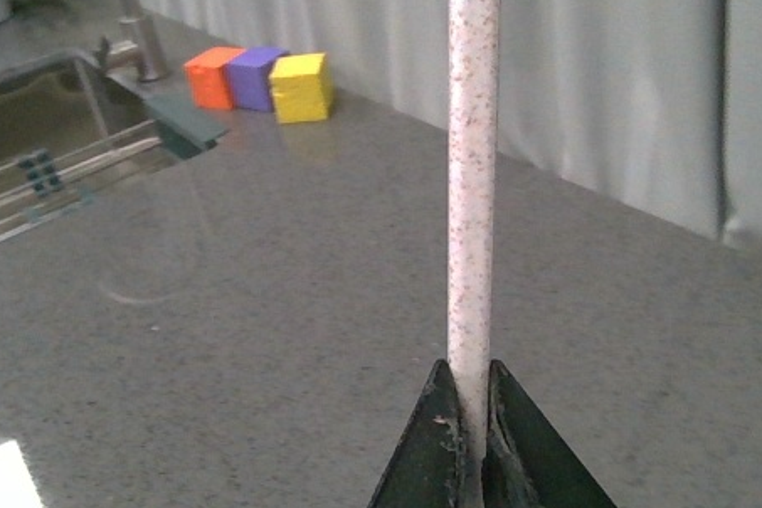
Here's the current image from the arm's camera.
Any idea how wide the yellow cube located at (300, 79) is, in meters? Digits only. 0.074
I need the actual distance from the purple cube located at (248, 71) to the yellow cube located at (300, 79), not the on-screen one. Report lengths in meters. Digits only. 0.091
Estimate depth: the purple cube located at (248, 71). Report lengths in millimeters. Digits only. 853
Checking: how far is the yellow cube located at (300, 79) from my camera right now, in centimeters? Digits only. 80.4
